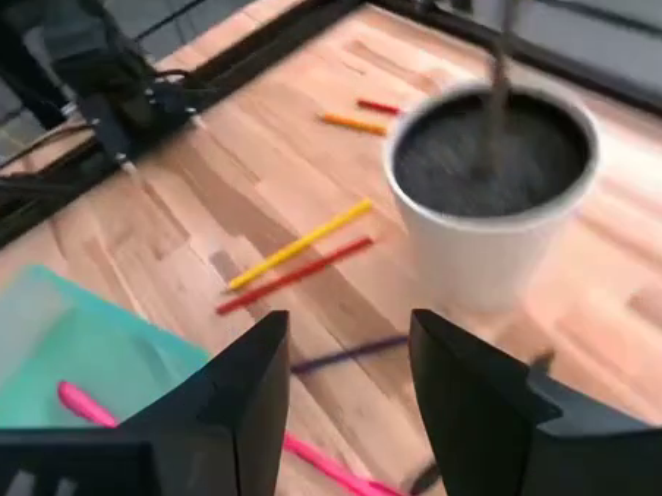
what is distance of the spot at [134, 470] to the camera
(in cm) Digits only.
3.4
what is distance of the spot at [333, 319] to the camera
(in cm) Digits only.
41.5
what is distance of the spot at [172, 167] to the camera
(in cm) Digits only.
58.8
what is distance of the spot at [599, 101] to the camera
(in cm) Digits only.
49.0
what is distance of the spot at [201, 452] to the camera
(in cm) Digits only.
4.4
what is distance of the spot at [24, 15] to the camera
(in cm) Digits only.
83.7
